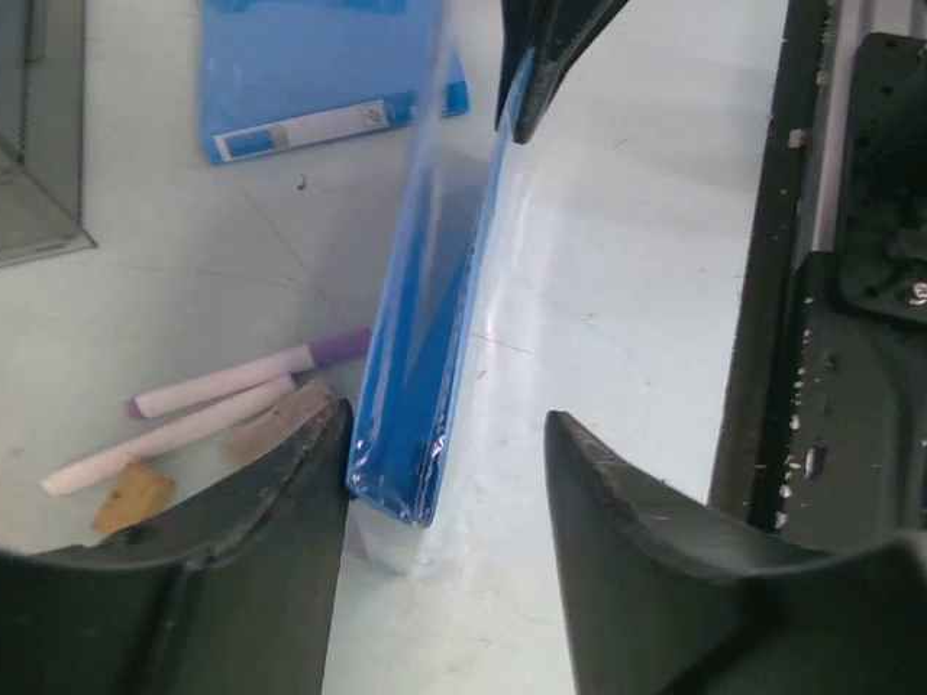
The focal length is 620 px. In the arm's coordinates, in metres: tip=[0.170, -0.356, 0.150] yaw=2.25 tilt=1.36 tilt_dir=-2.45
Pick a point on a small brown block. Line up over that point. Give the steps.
Small brown block: at (262, 430)
Where the gripper would land: (474, 535)
Offset right in the image ≈ -0.097 m
Offset up in the image ≈ 0.046 m
Image right, in the arm's axes = (cos(yaw), sin(yaw)) = (cos(2.25), sin(2.25)) = (-0.628, 0.778)
Image up, in the arm's axes = (-sin(yaw), cos(yaw)) = (-0.778, -0.628)
Move = offset right · image right + offset up · image up = -0.097 · (-0.628, 0.778) + 0.046 · (-0.778, -0.628) = (0.025, -0.104) m
Target = tip + move = (0.170, -0.356) + (0.025, -0.104) = (0.195, -0.460) m
Length of the move = √(0.025² + (-0.104)²) = 0.107 m
Already lined up (within 0.02 m)? 0.107 ≥ 0.02, so no
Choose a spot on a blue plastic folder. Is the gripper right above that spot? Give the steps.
Blue plastic folder: at (315, 65)
Where the gripper would land: (474, 535)
Offset right in the image ≈ -0.093 m
Offset up in the image ≈ 0.282 m
Image right, in the arm's axes = (cos(yaw), sin(yaw)) = (cos(2.25), sin(2.25)) = (-0.628, 0.778)
Image up, in the arm's axes = (-sin(yaw), cos(yaw)) = (-0.778, -0.628)
Move = offset right · image right + offset up · image up = -0.093 · (-0.628, 0.778) + 0.282 · (-0.778, -0.628) = (-0.161, -0.249) m
Target = tip + move = (0.170, -0.356) + (-0.161, -0.249) = (0.009, -0.605) m
Length of the move = √((-0.161)² + (-0.249)²) = 0.297 m
Lined up (within 0.02 m)? 0.297 ≥ 0.02, so no
